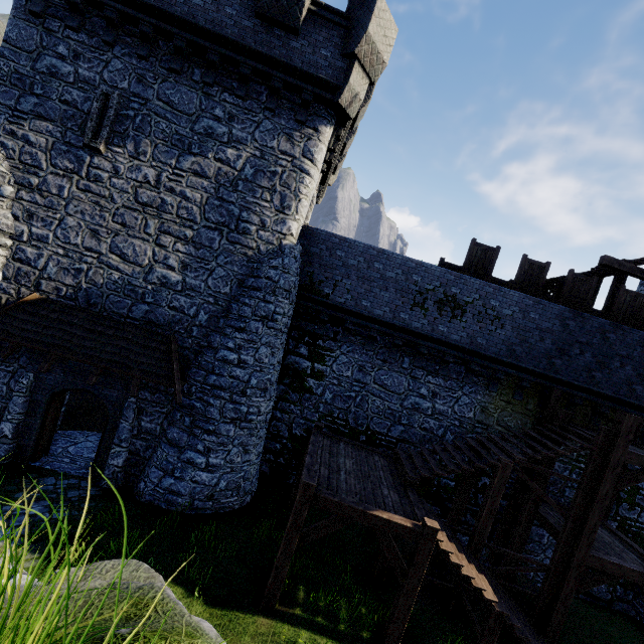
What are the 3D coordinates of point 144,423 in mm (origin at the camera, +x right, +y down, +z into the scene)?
(-5839, 3325, 10586)

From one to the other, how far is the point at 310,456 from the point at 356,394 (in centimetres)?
411

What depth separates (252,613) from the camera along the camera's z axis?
7.39m

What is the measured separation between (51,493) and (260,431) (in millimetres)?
6141

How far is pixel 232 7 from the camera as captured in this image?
375 inches

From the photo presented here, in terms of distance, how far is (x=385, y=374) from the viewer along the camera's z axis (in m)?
12.7

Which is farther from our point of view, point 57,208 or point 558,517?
point 558,517

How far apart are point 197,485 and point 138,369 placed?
3.94 meters

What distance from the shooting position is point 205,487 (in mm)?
9859

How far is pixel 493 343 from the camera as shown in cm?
1198

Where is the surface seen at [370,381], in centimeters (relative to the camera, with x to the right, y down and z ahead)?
(193, 237, 1273)

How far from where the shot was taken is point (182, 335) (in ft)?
34.5

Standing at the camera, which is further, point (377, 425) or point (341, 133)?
point (377, 425)

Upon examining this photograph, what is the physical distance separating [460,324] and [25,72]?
15936mm

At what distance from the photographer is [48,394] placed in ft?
33.1

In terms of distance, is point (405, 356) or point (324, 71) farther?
point (405, 356)

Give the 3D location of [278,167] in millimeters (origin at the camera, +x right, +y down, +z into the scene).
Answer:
(-1424, -5025, 10477)

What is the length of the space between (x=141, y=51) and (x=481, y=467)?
15.8 meters

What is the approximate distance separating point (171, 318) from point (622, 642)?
58.1ft

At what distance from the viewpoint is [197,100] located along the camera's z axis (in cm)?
1005

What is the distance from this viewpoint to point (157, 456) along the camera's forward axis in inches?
406
